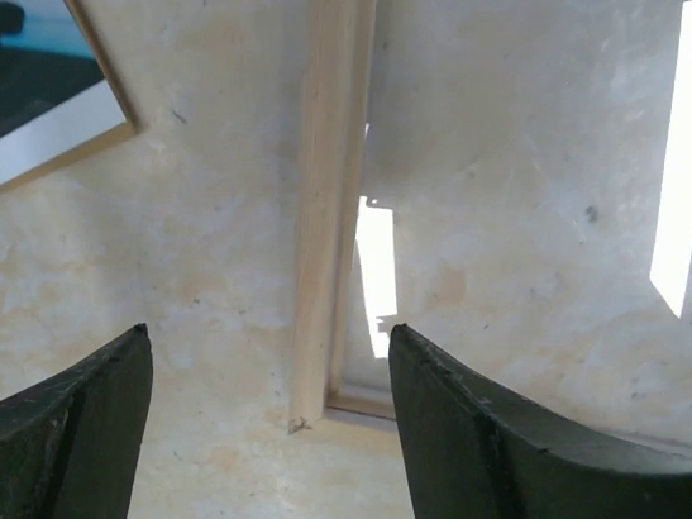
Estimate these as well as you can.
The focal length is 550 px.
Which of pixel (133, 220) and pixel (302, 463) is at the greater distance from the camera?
Pixel (302, 463).
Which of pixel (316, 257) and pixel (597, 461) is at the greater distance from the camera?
Pixel (316, 257).
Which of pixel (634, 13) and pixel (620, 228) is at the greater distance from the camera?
Pixel (620, 228).
